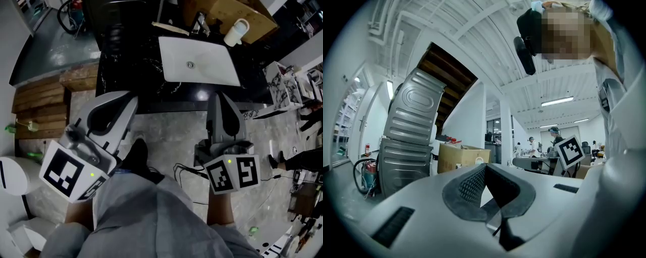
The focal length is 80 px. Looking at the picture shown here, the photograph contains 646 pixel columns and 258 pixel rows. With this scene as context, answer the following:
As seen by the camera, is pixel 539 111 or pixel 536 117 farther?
pixel 536 117

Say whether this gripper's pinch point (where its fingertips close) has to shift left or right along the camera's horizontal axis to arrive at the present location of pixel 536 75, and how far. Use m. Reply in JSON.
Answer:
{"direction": "right", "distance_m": 1.320}

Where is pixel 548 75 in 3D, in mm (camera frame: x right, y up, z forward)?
(1564, 1270, 1333)

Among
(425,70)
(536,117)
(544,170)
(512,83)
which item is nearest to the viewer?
(544,170)

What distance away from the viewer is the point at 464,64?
4.025ft

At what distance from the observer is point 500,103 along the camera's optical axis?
2.409 metres

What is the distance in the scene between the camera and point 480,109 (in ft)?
5.186

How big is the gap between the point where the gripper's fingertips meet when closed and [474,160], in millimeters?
806

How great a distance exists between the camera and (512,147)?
198.2 cm

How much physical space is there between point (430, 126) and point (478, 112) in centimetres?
100.5

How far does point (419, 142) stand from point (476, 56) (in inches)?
71.31

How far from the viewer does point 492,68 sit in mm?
1591

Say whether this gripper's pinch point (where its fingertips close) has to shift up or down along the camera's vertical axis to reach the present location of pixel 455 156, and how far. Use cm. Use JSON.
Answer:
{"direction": "down", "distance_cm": 27.2}

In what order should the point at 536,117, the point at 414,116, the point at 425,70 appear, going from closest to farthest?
1. the point at 414,116
2. the point at 425,70
3. the point at 536,117

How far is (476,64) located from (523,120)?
4039 millimetres

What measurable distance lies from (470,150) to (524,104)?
3.160 m

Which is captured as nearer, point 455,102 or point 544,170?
point 544,170

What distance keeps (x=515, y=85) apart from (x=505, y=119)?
1030 mm

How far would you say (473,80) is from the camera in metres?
1.748

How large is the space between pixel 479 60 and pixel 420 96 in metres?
1.433

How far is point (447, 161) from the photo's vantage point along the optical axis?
0.824m

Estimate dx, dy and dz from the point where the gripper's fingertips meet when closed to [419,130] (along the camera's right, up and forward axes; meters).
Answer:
(-0.673, 0.021, 0.525)

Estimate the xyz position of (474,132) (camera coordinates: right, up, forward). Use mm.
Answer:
(-207, -105, 1511)

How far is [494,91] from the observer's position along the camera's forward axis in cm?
198.4

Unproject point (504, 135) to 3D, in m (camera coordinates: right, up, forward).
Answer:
(0.531, -0.245, 2.083)

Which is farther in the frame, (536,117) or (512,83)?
(536,117)

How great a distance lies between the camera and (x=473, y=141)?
147.1 centimetres
